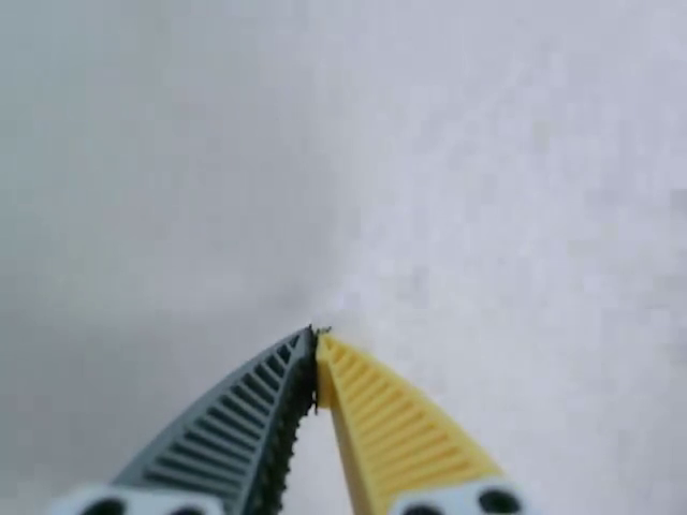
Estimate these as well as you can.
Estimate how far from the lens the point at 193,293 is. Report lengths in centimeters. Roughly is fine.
About 14 cm.
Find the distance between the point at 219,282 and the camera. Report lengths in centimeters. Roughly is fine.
14 cm.
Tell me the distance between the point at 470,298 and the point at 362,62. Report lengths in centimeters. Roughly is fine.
They're about 7 cm apart.
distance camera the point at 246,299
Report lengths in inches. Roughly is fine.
Approximately 6 in.
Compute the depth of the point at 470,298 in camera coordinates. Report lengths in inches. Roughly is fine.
The point at 470,298 sits about 6 in away.
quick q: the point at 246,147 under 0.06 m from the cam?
no
